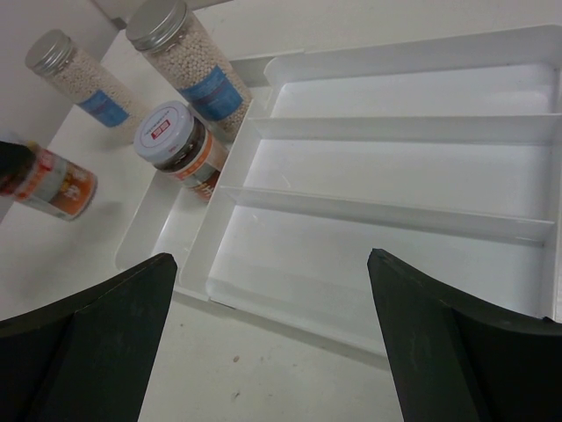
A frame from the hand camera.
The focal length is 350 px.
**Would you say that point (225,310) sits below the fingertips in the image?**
Yes.

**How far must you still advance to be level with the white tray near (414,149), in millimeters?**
152 mm more.

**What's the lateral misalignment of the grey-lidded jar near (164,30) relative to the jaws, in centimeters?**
9.0 cm to the left to line up with the grey-lidded jar near (164,30).

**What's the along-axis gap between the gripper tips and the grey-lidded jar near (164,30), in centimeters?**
21.5 cm in the pointing direction.

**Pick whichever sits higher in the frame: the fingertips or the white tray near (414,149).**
In the frame, the white tray near (414,149) appears higher than the fingertips.

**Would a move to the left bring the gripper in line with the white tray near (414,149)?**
No.

